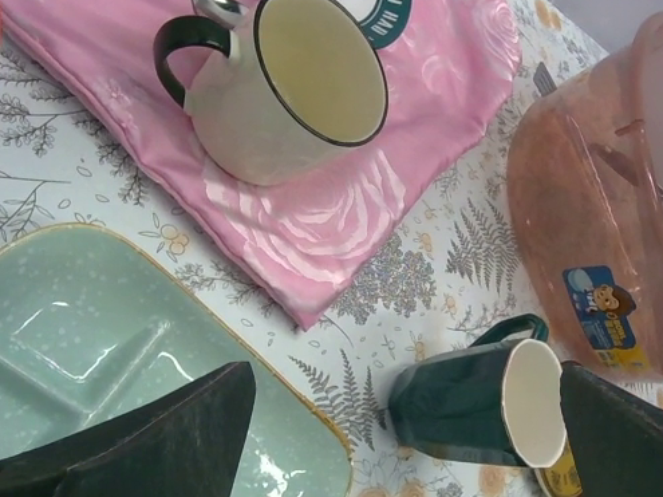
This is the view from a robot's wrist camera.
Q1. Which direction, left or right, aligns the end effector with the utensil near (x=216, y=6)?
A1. left

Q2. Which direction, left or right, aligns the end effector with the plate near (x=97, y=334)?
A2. left

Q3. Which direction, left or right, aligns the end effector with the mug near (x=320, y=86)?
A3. left

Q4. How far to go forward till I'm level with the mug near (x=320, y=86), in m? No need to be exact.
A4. 0.23m

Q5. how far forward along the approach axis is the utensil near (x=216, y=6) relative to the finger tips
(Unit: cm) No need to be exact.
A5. 27cm

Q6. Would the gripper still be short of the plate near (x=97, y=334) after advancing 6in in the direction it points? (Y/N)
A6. N

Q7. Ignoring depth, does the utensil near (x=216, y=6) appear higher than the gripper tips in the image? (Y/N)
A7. Y

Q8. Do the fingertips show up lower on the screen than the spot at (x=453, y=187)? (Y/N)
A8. Y

